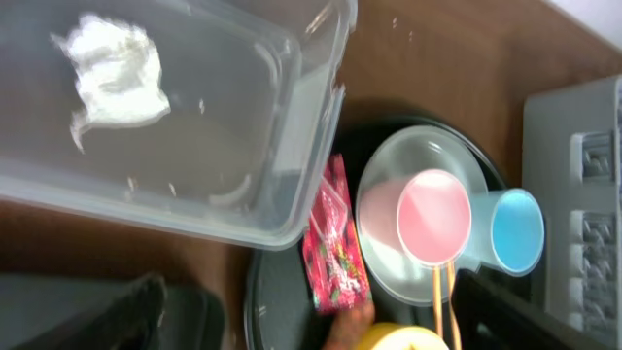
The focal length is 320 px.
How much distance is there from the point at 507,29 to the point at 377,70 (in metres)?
0.259

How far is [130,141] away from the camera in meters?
0.248

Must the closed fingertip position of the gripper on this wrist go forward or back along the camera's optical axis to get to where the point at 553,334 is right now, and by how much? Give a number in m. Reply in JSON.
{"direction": "back", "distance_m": 0.037}

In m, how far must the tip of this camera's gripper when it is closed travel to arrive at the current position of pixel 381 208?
0.182

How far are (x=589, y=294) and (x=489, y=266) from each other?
0.341ft

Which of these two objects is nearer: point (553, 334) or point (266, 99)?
point (553, 334)

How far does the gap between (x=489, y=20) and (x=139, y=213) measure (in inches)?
19.96

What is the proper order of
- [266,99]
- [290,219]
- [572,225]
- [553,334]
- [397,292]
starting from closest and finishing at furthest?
[553,334] → [290,219] → [266,99] → [397,292] → [572,225]

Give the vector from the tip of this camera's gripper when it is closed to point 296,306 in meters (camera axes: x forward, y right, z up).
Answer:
(0.199, -0.013, -0.089)

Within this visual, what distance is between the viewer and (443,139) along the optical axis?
0.362 metres

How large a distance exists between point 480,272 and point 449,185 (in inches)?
7.62

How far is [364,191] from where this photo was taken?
31.7cm

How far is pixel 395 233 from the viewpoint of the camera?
0.245 m

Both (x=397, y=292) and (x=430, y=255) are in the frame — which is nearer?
(x=430, y=255)

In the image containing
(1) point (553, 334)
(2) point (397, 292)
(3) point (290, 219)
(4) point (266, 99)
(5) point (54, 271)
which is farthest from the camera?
(2) point (397, 292)

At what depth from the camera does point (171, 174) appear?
0.258 m

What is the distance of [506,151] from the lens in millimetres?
440

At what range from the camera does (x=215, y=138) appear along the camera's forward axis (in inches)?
10.82

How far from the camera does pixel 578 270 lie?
0.371m

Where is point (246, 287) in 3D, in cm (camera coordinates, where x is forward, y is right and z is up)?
(26.1, -5.4, -9.3)

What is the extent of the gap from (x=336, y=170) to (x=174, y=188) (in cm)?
14.3

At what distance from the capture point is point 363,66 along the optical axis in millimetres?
352

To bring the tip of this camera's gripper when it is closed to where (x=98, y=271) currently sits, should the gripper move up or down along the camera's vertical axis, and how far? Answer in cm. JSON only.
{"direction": "down", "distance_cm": 3.9}

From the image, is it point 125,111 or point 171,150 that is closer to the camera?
point 125,111

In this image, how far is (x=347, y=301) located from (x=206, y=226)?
6.86 inches

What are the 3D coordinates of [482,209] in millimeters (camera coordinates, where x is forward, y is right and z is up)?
(293, 160, -32)

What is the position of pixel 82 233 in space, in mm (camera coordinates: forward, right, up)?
(234, -172, -44)
